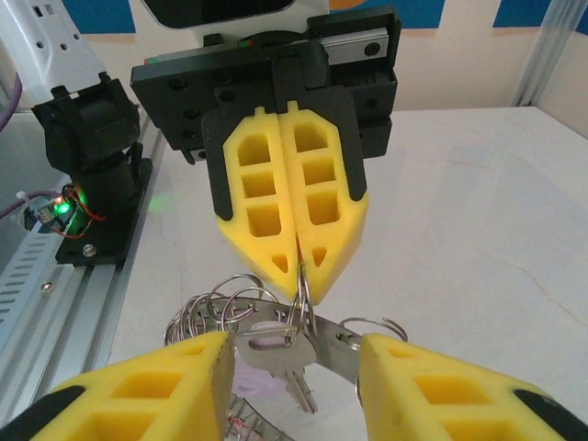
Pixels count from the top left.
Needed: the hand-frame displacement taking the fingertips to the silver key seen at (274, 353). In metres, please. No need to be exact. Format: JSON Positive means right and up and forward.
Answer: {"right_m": -0.01, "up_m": -0.03, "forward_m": 0.02}
